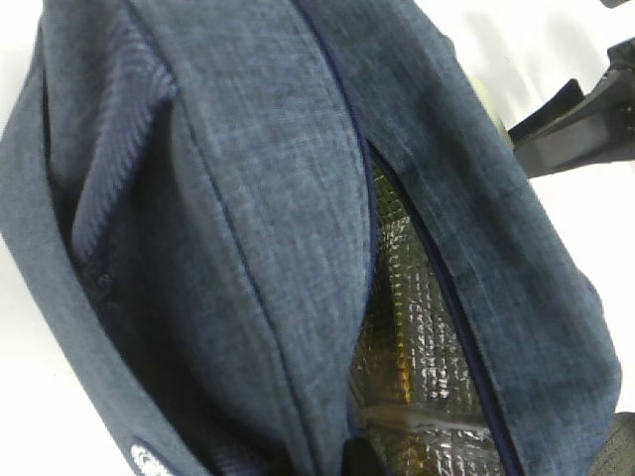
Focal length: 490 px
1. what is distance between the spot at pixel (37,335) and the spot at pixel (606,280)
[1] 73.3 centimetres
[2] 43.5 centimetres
2
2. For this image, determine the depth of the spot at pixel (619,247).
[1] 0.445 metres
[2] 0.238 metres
1
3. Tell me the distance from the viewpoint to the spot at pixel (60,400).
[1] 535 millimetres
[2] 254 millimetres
2
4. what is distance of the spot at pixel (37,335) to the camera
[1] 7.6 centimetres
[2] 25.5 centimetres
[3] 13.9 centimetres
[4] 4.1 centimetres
2
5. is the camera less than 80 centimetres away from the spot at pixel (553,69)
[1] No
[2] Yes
2
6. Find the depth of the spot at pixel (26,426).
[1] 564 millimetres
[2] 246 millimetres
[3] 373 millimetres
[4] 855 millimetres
2
